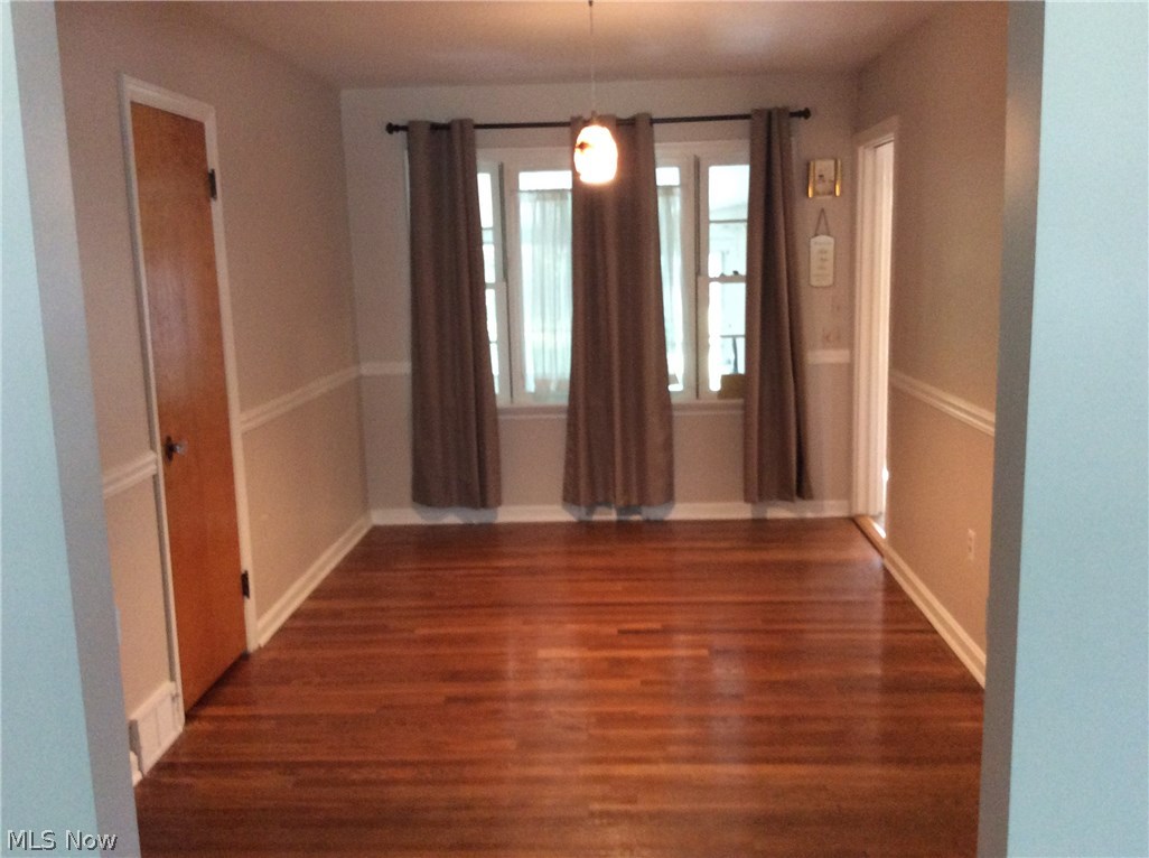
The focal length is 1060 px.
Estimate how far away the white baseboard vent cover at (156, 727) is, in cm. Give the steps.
Opposite edges: (172, 681), (141, 774)
True size ≈ 31.2 cm
Apparent size = sqrt((172 - 141)^2 + (774 - 681)^2) = 98 px
Depth = focal length * true size / apparent size = 1060 * 31.2 / 98 = 337.5 cm
